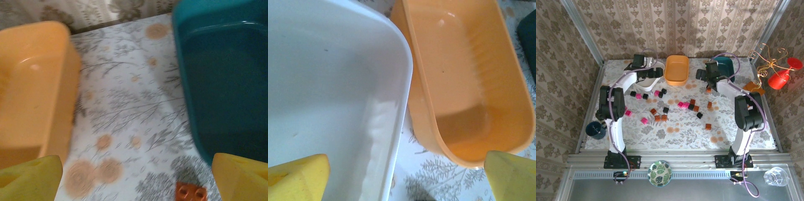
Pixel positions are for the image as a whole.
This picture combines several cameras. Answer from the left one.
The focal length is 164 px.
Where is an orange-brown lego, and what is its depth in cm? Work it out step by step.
Pixel: (190, 192)
Edge pixels: (175, 191), (207, 191)
Span in the image = 207 - 175 = 32 px
True span ≈ 3.4 cm
Distance = focal length * true span / span in the image = 164 * 3.4 / 32 = 17.4 cm
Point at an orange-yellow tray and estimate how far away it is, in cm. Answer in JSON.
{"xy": [29, 84], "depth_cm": 29.0}
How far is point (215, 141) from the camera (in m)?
0.201
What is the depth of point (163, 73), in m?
0.257
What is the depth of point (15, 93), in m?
0.285
